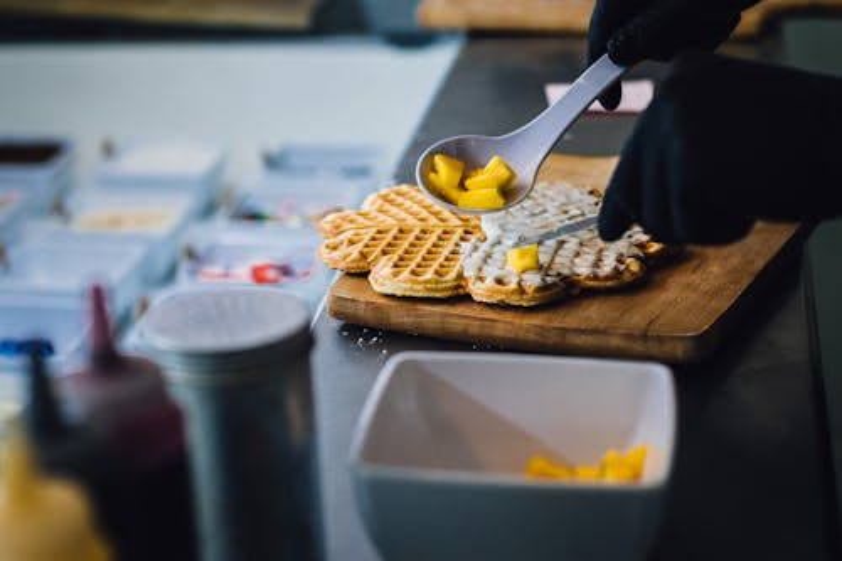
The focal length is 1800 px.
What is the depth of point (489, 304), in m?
1.238
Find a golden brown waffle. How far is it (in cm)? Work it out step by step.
Pixel: (477, 255)
Endpoints: (325, 241), (662, 255)
Size in the image = √((662 - 325)² + (255 - 241)²) = 337 px
Physical size ≈ 24.2 cm
Distance from the camera = focal length · physical size / size in the image = 1800 · 24.2 / 337 = 129.3 cm
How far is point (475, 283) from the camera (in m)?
1.240
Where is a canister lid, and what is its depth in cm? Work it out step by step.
Pixel: (224, 332)
Endpoints: (140, 336), (309, 325)
Size in the image = √((309 - 140)² + (336 - 325)²) = 169 px
Physical size ≈ 8.3 cm
Distance from the camera = focal length · physical size / size in the image = 1800 · 8.3 / 169 = 88.4 cm
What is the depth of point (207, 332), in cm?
89.2
